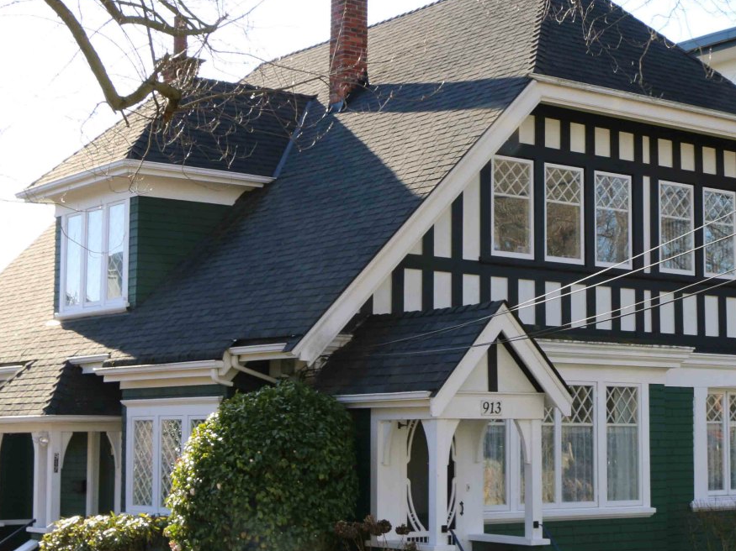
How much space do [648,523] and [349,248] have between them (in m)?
5.61

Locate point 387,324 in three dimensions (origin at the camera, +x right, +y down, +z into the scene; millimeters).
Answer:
(225, 567, 15794)

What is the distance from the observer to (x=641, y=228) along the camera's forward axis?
18.6m

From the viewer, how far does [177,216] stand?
20.0 metres

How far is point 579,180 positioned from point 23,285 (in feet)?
37.4

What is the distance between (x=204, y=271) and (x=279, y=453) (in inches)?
196

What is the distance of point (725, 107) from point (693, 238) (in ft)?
6.45

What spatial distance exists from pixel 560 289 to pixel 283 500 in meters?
5.06

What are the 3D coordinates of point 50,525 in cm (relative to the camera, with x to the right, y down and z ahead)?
(-440, 348, 1943)

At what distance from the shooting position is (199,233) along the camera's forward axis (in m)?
20.2

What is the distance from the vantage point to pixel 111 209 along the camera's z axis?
67.4ft

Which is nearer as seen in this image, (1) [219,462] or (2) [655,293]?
(1) [219,462]

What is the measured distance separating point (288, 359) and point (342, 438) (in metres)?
1.58

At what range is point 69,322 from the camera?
21.2 metres

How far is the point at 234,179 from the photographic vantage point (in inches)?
792

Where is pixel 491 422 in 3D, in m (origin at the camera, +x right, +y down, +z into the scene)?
(1.50, 1.80, 16.58)

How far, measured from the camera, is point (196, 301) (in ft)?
60.0

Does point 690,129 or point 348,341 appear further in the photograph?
point 690,129

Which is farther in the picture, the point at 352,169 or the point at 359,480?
the point at 352,169

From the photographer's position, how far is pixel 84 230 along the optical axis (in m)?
21.3

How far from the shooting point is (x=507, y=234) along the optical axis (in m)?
17.4
